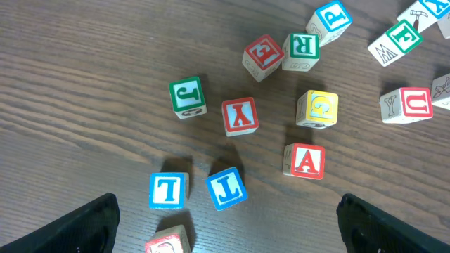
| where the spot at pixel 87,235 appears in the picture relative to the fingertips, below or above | below |
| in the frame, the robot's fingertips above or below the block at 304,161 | below |
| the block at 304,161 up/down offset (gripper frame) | down by 5 cm |
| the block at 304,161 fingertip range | 13 cm |
